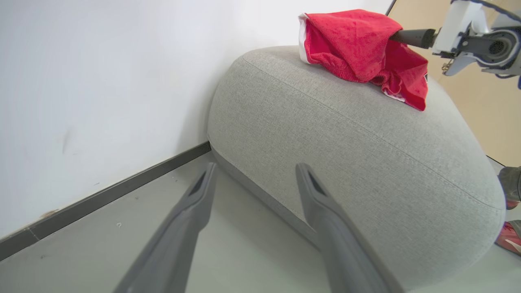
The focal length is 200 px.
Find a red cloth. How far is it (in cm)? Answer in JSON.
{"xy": [350, 46], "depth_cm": 32.3}
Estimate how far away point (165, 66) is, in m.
0.36
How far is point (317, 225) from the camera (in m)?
0.08
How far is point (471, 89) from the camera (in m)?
1.26
